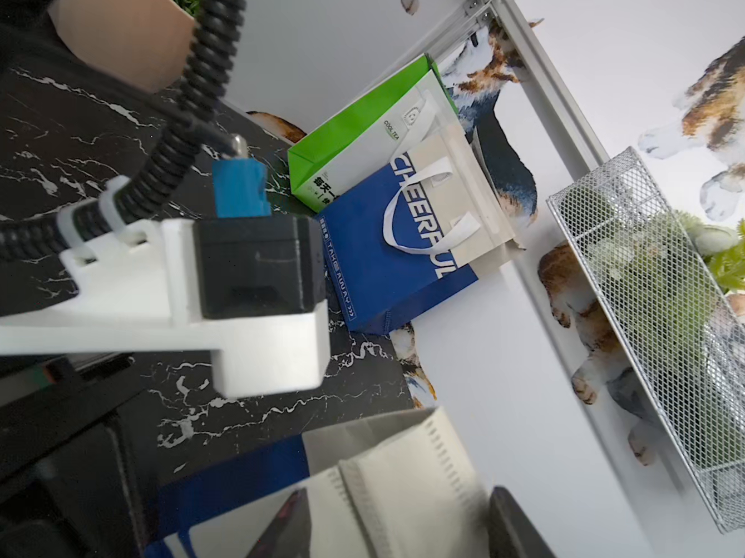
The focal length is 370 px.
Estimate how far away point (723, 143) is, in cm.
50.7
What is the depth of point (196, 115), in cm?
9.7
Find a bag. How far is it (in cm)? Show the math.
Location: (359, 140)
Edge pixels: (291, 187), (441, 84)
Span in pixels = sqrt((441 - 291)**2 + (187 - 84)**2) = 182 px
Physical span ~ 26.7 cm
Depth = focal length * physical span / span in pixels = 370 * 26.7 / 182 = 54.3 cm
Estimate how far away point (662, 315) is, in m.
0.416
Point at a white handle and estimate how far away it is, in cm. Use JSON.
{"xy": [440, 170], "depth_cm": 52.5}
